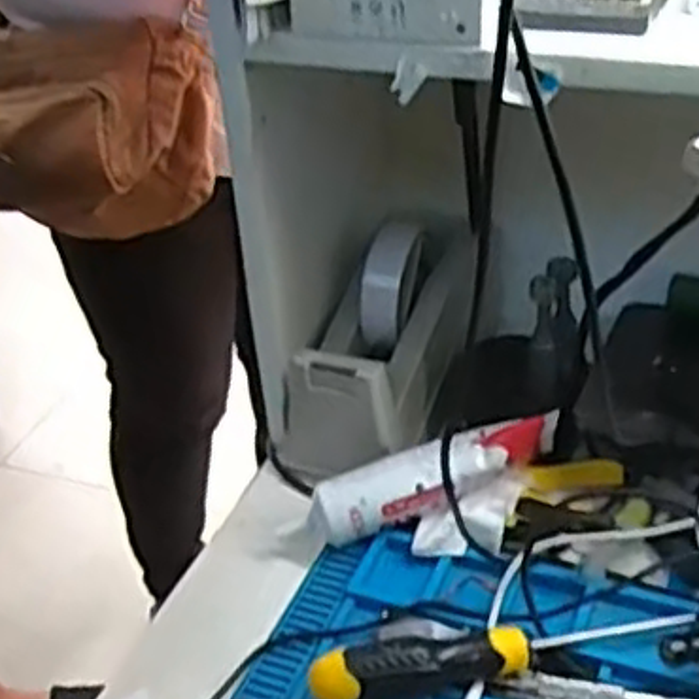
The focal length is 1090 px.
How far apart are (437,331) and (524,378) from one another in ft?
0.228

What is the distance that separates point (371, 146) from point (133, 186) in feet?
1.115

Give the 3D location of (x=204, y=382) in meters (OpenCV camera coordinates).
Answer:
(-0.168, 0.039, 1.270)

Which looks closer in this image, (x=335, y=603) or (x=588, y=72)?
(x=588, y=72)

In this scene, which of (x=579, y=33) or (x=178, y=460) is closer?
(x=579, y=33)

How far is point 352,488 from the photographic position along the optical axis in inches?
23.62

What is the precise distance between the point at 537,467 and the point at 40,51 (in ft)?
2.050

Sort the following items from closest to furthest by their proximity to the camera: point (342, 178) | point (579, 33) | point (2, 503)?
point (579, 33), point (342, 178), point (2, 503)

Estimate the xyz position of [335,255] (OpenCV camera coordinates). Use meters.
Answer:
(-0.009, -0.059, 0.695)

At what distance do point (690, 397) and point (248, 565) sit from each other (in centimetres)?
30.6

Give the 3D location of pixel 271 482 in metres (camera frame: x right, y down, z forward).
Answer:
(-0.049, 0.083, 0.677)

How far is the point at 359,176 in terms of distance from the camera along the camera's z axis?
0.701 m

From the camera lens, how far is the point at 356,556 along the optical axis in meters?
0.618

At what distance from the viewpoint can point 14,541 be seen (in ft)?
6.033

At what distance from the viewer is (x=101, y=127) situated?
94.2 cm

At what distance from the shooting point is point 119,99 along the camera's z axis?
0.949 meters

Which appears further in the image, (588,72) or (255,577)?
(255,577)

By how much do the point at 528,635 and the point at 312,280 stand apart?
257 millimetres

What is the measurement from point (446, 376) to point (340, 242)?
110 millimetres

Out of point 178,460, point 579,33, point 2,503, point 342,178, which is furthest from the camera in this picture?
point 2,503

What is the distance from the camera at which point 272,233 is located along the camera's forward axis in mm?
618

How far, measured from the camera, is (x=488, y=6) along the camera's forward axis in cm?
49.3

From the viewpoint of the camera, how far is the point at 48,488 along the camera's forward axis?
6.093ft
